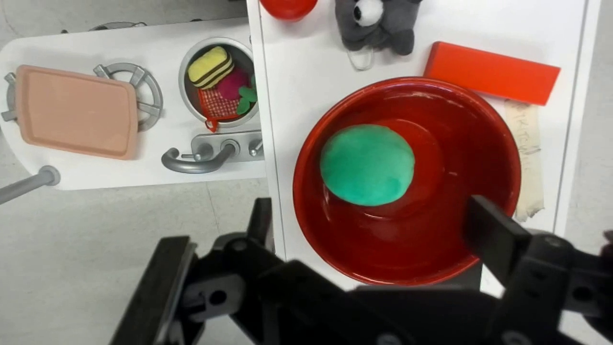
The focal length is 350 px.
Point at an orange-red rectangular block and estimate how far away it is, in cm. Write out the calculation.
Location: (501, 75)
Edge pixels: (429, 60), (553, 87)
Apparent span = √((553 − 429)² + (87 − 60)²) = 127 px
Real span ≈ 9.5 cm
Distance from the camera = focal length × real span / apparent span = 350 × 9.5 / 127 = 26.2 cm
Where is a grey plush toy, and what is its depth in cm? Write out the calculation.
Location: (375, 22)
Edge pixels: (338, 27), (413, 27)
Apparent span = 413 − 338 = 75 px
Real span ≈ 5.2 cm
Distance from the camera = focal length × real span / apparent span = 350 × 5.2 / 75 = 24.3 cm
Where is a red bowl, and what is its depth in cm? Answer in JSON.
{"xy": [392, 243], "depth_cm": 28.6}
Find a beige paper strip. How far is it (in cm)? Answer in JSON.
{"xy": [522, 114], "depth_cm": 28.4}
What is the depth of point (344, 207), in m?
0.29
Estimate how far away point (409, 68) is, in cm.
27.9
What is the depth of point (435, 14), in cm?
26.7
